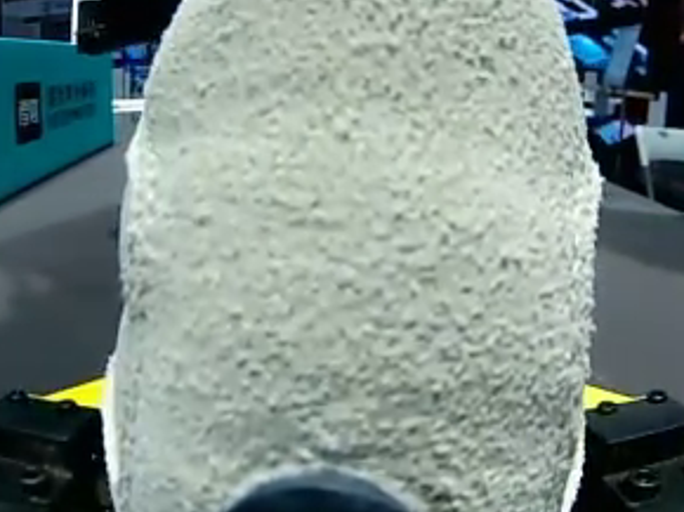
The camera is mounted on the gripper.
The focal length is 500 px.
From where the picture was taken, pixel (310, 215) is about 5.4 cm away.
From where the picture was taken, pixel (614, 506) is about 5.9 cm away.
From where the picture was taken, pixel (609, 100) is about 226.8 cm away.
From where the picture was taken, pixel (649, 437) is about 6.5 cm away.
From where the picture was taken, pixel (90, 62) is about 52.8 cm away.
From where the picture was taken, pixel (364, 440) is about 5.3 cm away.
